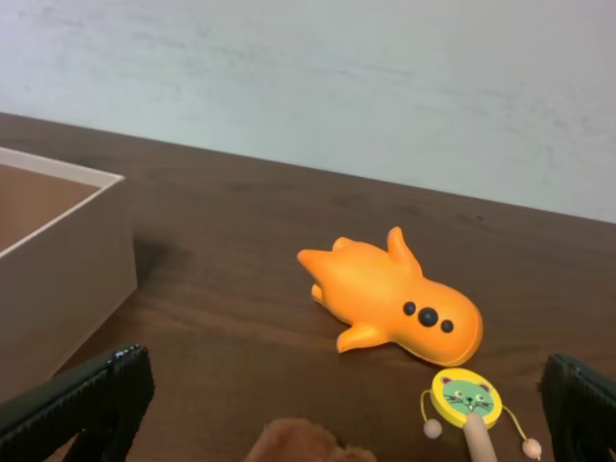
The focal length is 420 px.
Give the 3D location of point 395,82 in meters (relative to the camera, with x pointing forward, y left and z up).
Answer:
(0.547, -0.118, 0.198)

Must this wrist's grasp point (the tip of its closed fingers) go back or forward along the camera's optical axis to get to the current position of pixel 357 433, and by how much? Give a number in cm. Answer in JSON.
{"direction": "forward", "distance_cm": 17.3}

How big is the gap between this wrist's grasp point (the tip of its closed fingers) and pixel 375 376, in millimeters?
229

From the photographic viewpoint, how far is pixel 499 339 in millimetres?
354

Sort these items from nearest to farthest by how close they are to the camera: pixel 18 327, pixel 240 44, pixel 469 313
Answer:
pixel 18 327, pixel 469 313, pixel 240 44

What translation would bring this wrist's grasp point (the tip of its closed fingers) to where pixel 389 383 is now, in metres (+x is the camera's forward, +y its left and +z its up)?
(0.209, -0.053, -0.078)

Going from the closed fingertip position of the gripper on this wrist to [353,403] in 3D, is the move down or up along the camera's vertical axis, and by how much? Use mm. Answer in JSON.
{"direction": "down", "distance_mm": 85}

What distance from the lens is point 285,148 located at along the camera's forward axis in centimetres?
61.4

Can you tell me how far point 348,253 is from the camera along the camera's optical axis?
0.34 m

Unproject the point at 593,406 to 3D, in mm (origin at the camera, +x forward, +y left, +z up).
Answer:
(73, -54, -33)

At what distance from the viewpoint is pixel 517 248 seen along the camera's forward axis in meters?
0.49

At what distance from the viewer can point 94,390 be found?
0.08 m

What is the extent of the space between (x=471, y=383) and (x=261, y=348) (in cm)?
15.9

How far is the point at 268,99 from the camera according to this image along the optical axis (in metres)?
0.58

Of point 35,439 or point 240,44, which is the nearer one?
point 35,439

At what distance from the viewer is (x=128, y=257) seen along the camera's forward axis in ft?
1.10

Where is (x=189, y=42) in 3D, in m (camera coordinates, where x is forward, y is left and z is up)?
(0.557, 0.154, 0.247)

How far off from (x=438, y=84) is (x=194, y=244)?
0.37 meters

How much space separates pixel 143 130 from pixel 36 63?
15.8 cm

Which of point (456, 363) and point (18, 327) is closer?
point (18, 327)

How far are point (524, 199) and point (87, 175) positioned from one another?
22.28 inches

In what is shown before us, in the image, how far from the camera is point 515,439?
0.27 meters

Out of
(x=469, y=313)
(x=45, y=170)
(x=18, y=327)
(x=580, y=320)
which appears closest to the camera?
(x=18, y=327)

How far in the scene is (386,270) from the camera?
318 mm

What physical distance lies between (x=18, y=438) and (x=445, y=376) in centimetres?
28.8

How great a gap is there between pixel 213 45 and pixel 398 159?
0.29 m

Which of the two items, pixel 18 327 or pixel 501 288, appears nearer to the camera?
pixel 18 327
